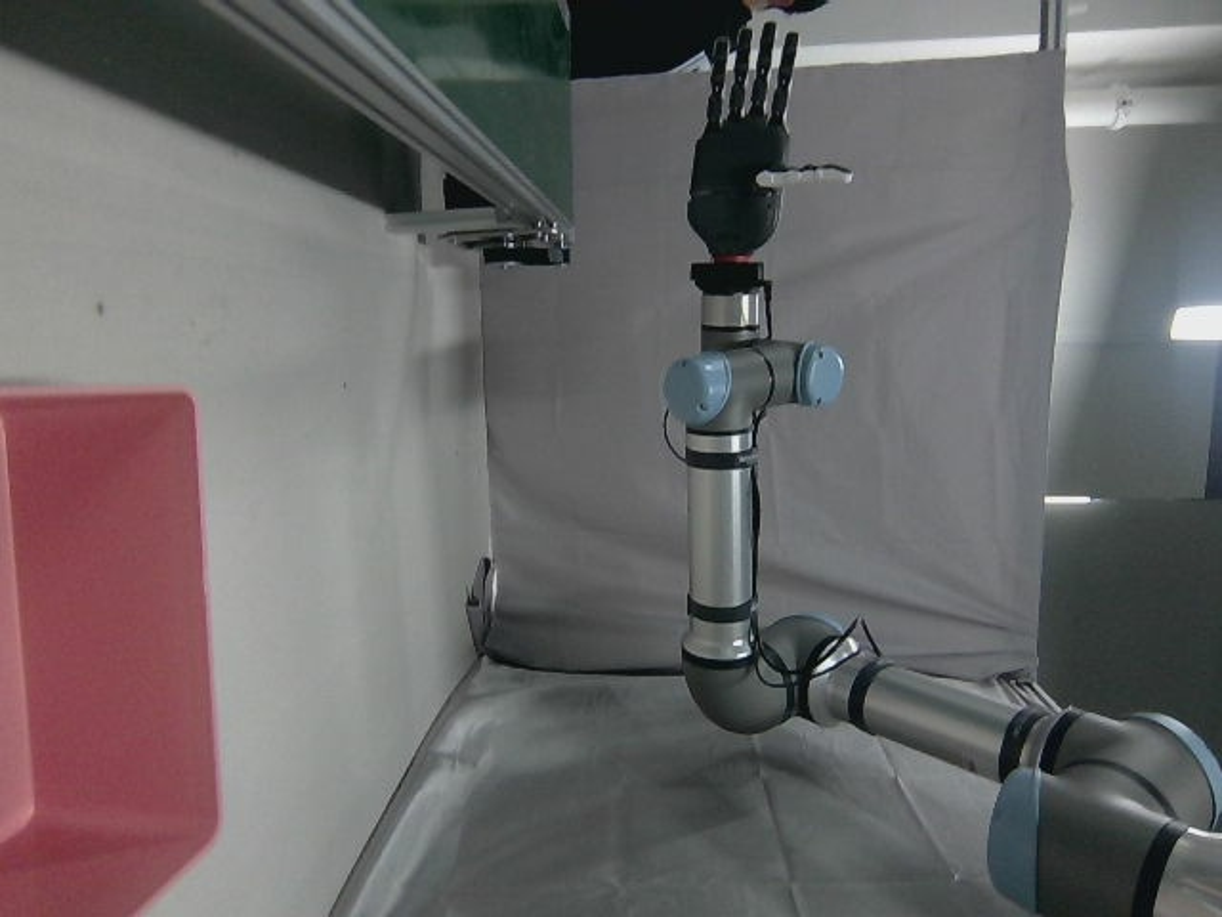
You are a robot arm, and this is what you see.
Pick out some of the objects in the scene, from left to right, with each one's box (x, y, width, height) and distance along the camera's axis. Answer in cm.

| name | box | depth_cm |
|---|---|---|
| pink plastic bin | [0, 390, 218, 527] | 46.5 |
| gray metal bracket | [386, 206, 183, 61] | 110.8 |
| gray curtain | [483, 53, 586, 625] | 145.9 |

